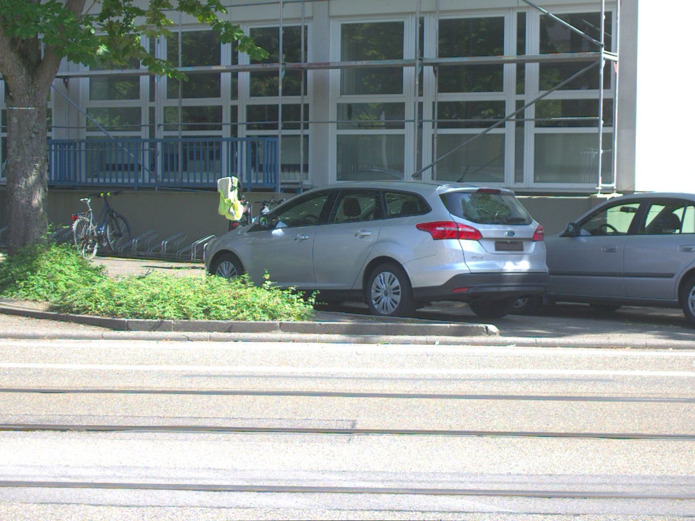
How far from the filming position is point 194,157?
88.9ft

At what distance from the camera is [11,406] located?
961 cm

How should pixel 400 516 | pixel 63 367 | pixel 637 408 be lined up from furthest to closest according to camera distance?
1. pixel 63 367
2. pixel 637 408
3. pixel 400 516

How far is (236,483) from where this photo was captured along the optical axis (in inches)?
283

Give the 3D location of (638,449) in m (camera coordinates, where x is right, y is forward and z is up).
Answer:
(1.63, 8.35, -1.05)

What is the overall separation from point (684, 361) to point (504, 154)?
11.6 meters

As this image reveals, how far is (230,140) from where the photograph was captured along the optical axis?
27118 millimetres

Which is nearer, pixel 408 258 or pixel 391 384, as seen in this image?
pixel 391 384

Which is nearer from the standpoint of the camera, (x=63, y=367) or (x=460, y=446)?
(x=460, y=446)

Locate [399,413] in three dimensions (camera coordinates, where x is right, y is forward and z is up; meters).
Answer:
(0.33, 9.44, -0.97)

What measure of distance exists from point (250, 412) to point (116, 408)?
86cm

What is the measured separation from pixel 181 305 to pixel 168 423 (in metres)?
5.49

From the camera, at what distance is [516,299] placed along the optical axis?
15086 mm

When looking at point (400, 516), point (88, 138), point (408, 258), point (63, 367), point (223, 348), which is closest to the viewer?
point (400, 516)

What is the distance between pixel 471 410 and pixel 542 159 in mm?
14844

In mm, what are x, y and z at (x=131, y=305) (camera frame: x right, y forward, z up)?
(-2117, 14601, -443)

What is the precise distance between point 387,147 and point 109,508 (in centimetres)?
1929

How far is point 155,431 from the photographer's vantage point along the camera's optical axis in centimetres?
863

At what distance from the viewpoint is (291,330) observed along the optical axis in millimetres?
13974

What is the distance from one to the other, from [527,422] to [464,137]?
15.8m

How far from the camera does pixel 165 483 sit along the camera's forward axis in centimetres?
711

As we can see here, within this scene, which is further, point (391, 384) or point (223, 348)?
point (223, 348)

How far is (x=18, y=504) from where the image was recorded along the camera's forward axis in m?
6.64
